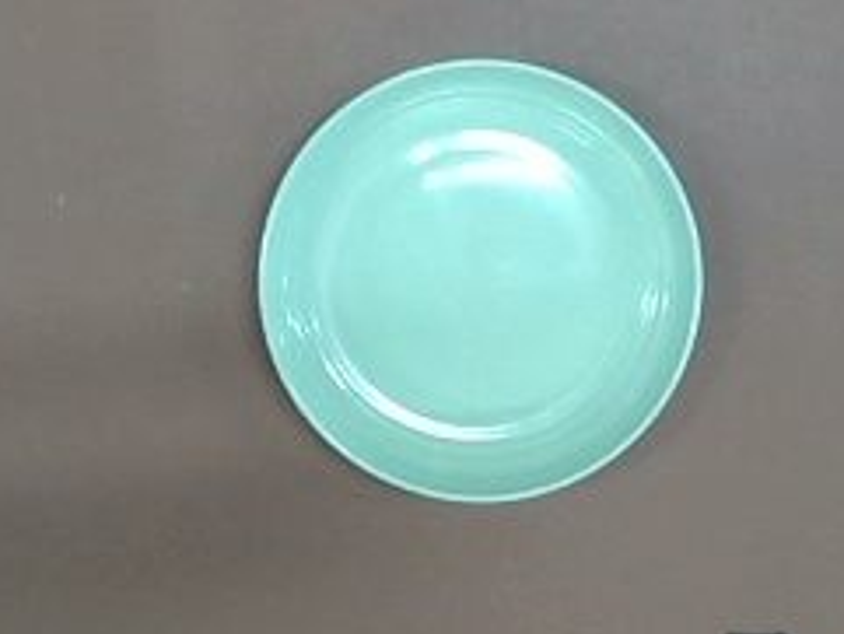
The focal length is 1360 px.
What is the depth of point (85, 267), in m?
0.630
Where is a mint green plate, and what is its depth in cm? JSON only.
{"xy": [481, 260], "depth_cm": 62.4}
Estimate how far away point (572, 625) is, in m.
0.629
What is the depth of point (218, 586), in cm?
63.1
